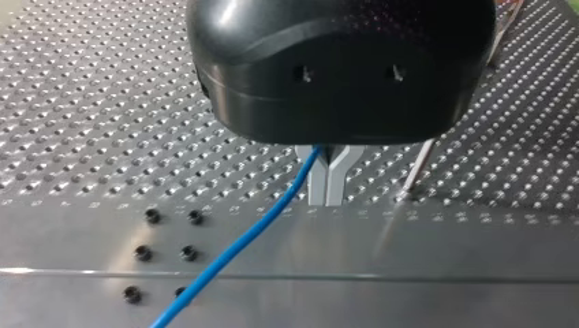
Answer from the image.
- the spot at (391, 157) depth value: 36.8 cm
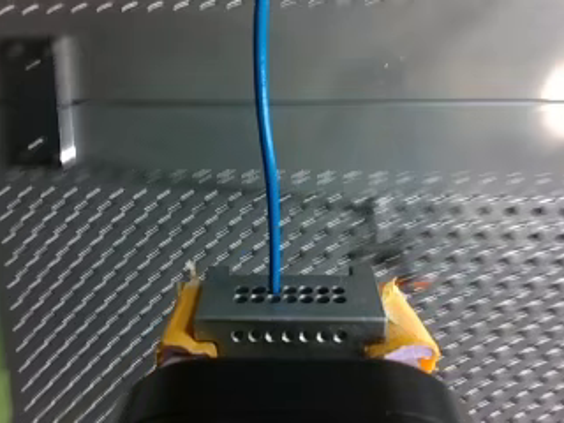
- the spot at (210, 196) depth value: 42.8 cm
